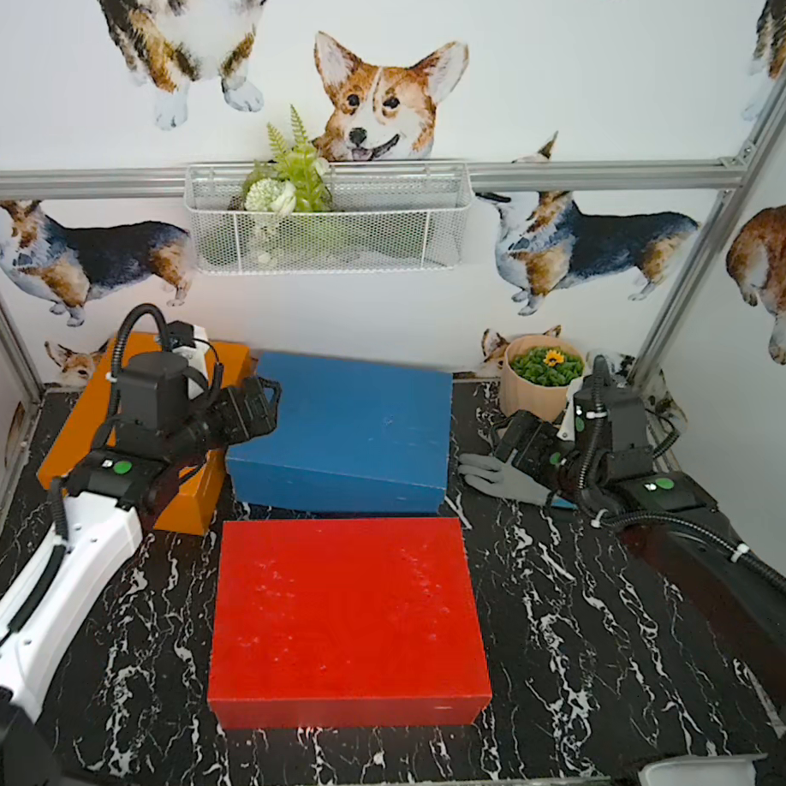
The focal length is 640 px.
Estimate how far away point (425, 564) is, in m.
0.862
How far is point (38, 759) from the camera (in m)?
0.442
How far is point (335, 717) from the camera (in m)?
0.841
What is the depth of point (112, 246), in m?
1.047
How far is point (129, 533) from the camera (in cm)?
54.4
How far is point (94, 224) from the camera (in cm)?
101.5
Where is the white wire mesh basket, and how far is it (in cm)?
(246, 217), 85.4 cm
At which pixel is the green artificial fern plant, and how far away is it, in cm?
(294, 181), 84.0 cm
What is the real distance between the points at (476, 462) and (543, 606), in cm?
26.3
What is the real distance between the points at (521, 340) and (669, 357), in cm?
29.7
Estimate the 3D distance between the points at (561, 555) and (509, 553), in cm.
8.0
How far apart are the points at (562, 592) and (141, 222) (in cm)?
86.7
